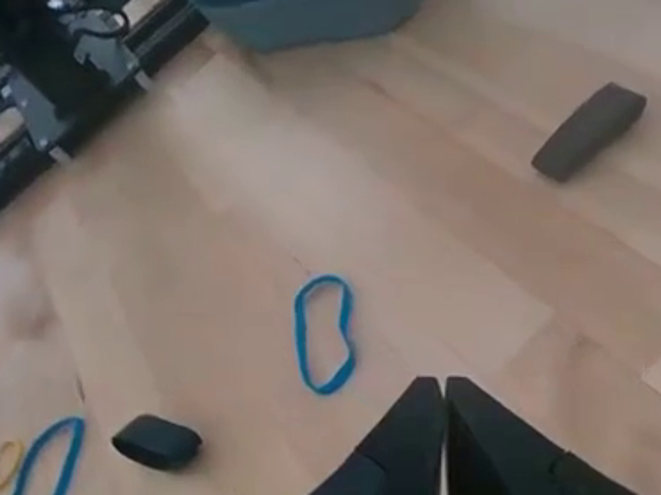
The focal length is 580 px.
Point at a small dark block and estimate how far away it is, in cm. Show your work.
Position in the image: (604, 117)
Opposite edges: (539, 170), (633, 93)
Apparent span = √((633 - 539)² + (170 - 93)²) = 122 px
Actual span ≈ 5.9 cm
Depth = focal length × actual span / apparent span = 580 × 5.9 / 122 = 28.0 cm
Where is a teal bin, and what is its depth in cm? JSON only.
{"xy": [270, 24], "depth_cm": 45.3}
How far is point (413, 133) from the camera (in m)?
0.37
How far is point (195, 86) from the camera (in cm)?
52.1
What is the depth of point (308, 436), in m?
0.29
